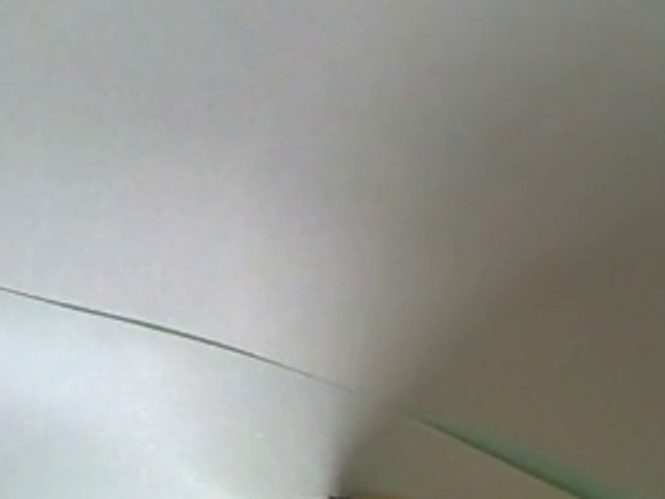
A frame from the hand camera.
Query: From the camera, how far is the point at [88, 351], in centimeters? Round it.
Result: 11
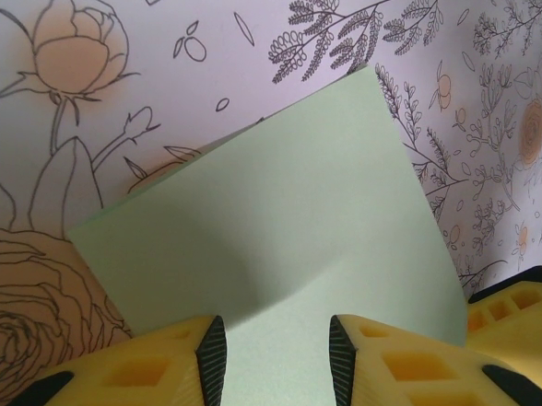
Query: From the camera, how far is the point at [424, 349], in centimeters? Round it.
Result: 7
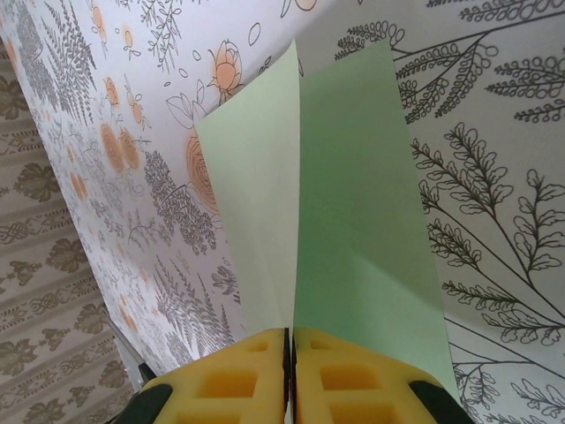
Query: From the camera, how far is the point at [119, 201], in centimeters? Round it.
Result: 31
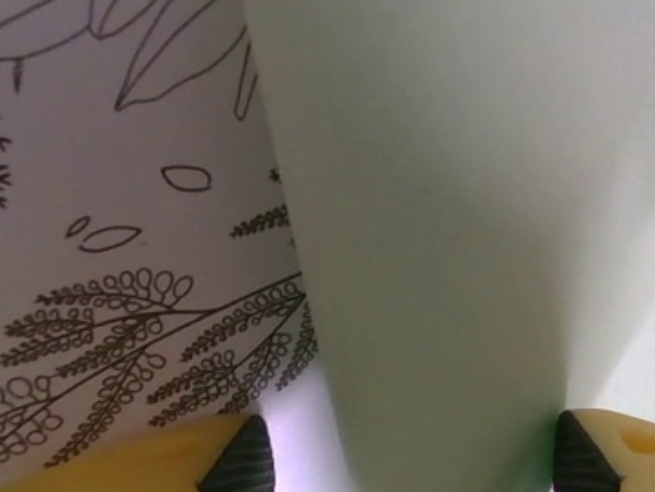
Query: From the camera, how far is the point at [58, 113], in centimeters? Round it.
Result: 7
